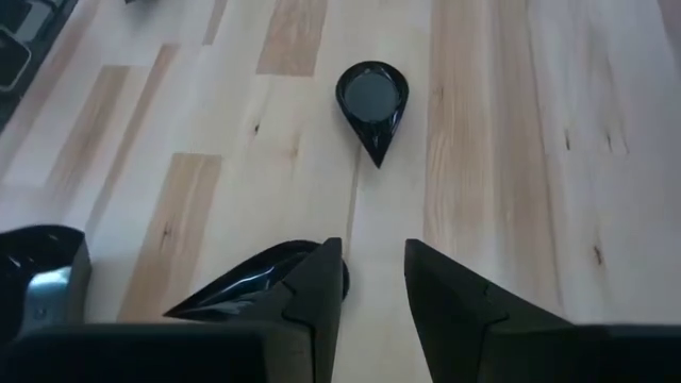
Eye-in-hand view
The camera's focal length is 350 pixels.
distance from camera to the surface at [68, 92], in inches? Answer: Looks like 10.9 inches.
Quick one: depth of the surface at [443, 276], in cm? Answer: Roughly 7.8 centimeters.
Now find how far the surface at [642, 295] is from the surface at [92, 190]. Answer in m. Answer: About 0.349 meters apart.
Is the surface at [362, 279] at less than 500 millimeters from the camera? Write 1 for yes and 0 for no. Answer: 1
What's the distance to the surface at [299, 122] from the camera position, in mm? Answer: Depth: 251 millimeters.
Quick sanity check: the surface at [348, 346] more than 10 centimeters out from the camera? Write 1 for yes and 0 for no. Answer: 1
